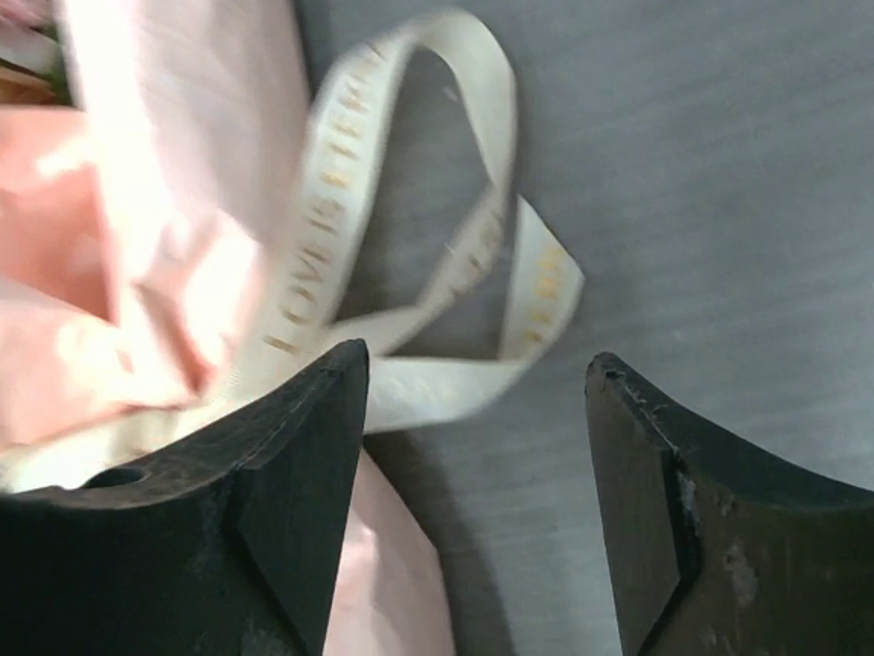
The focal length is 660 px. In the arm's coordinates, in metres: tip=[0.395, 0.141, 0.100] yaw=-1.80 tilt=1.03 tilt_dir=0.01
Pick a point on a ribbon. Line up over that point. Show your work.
Ribbon: at (431, 390)
Where the gripper would land: (566, 366)
Gap right in the picture ≈ -0.042 m
Gap up in the picture ≈ -0.009 m
Picture right, in the arm's axes = (cos(yaw), sin(yaw)) = (cos(-1.80), sin(-1.80)) = (-0.227, -0.974)
Picture up, in the arm's axes = (-sin(yaw), cos(yaw)) = (0.974, -0.227)
Move = gap right × picture right + gap up × picture up = -0.042 × (-0.227, -0.974) + (-0.009) × (0.974, -0.227) = (0.001, 0.043) m
Goal = tip + move = (0.395, 0.141) + (0.001, 0.043) = (0.396, 0.184) m
Distance to move = √(0.001² + 0.043²) = 0.043 m
Lined up to begin with (within 0.02 m)? 0.043 ≥ 0.02, so no
